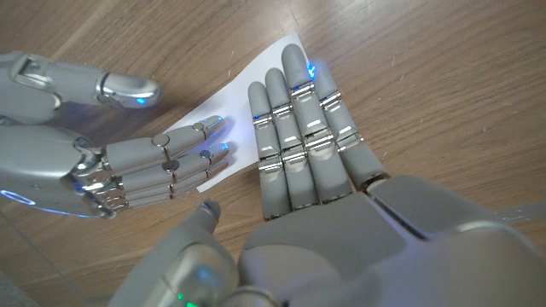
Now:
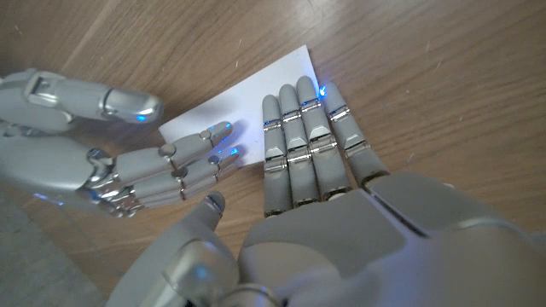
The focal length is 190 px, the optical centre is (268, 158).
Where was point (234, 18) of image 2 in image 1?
[227, 31]
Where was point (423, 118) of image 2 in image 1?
[393, 121]
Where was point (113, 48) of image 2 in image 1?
[99, 55]
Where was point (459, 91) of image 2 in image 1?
[419, 98]
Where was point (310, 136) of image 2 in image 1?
[304, 131]
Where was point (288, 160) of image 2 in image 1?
[283, 159]
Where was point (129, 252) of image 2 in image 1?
[102, 274]
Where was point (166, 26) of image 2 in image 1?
[159, 36]
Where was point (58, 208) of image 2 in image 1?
[14, 230]
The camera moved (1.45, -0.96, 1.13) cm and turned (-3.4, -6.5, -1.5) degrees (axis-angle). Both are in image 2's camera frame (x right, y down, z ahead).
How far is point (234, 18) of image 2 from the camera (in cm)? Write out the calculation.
In image 1: (227, 31)
Lens distortion: small, but non-square pixels can throw off triangulation
Depth ≈ 17.0 cm
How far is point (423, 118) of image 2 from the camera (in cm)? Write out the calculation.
In image 1: (393, 121)
Lens distortion: small
Corrected for the turn = (393, 121) rotated by (3.4, 6.5, 1.5) degrees = (430, 109)
Disparity in y = 109 - 118 = -9 px, too small to triangulate
Depth ≈ 15.5 cm
